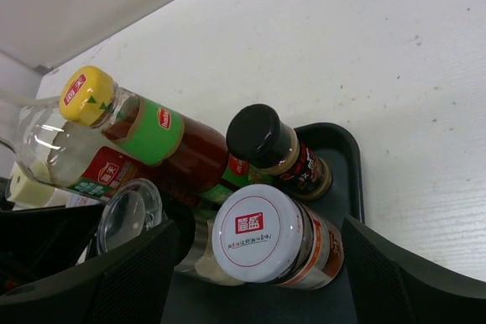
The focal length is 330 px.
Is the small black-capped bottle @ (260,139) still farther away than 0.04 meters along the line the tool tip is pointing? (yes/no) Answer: Yes.
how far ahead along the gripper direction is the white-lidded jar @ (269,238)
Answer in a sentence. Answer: The approach depth from the fingertips to the white-lidded jar @ (269,238) is about 0.8 inches.
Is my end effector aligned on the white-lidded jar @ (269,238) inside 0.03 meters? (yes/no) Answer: No.
